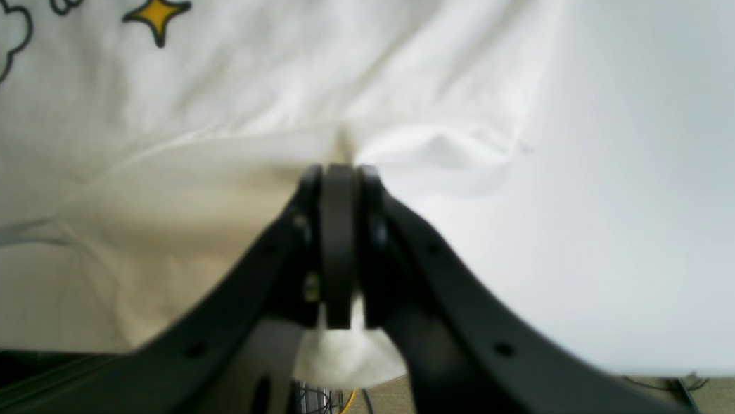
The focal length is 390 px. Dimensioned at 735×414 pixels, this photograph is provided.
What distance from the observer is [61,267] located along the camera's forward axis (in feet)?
0.56

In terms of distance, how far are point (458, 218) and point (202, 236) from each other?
0.10 metres

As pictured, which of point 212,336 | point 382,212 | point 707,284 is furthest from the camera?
point 707,284

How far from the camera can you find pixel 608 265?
5.50 inches

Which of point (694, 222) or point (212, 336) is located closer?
point (212, 336)

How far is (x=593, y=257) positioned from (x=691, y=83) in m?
0.07

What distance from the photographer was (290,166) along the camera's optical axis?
0.15 meters

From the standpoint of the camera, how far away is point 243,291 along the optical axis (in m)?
0.07

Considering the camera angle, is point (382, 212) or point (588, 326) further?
point (588, 326)

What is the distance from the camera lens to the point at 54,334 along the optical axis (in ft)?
0.57

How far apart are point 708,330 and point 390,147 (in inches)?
4.95

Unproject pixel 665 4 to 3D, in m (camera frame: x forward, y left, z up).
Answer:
(0.142, -0.106, 0.072)

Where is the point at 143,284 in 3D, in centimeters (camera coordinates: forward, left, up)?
(15.7, 9.4, -3.2)

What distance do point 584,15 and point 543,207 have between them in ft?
0.24

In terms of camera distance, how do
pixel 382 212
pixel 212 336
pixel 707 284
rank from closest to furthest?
pixel 212 336, pixel 382 212, pixel 707 284

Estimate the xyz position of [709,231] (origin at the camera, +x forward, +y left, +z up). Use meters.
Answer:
(0.136, -0.117, -0.009)

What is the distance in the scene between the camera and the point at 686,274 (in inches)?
5.36

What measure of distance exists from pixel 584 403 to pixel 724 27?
0.16 m

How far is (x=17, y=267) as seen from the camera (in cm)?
17.6

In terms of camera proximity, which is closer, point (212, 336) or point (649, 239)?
point (212, 336)

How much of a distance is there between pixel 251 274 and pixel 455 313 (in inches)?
1.56

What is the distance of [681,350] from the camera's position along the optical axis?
135 millimetres

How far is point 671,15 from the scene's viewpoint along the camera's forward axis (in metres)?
0.14
